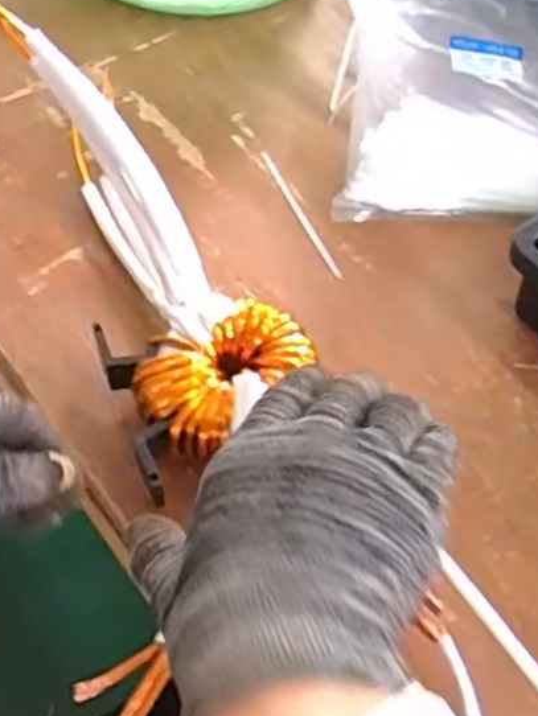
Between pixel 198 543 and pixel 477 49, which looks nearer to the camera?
pixel 198 543

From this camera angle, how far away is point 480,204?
56.2cm

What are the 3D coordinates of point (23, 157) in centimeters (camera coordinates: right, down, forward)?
(-16.5, -13.5, 57.4)

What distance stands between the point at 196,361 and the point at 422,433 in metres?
0.160

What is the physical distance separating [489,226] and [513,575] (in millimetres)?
233

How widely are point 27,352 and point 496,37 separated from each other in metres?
0.384

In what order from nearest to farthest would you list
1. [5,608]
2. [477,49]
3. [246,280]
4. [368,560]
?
[368,560], [246,280], [477,49], [5,608]

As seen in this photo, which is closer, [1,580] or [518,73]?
[518,73]

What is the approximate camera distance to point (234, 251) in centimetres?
54.1

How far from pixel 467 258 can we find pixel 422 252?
29mm

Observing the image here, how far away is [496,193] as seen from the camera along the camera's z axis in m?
0.563

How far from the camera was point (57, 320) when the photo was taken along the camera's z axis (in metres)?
0.504

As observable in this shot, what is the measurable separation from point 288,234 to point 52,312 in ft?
0.512

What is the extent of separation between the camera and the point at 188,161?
0.582 metres

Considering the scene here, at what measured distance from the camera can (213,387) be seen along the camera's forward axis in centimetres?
43.0

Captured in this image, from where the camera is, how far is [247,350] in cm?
45.1

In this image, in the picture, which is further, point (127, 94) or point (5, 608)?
point (5, 608)

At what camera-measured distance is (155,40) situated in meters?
0.653

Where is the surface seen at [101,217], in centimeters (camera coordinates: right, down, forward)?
(-10.5, -8.8, 53.3)

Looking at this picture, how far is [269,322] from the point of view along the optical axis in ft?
1.487

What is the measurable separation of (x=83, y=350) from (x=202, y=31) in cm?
30.1

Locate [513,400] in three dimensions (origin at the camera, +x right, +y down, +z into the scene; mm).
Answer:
(140, 24, 490)

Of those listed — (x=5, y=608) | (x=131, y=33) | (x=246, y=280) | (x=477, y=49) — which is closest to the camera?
(x=246, y=280)
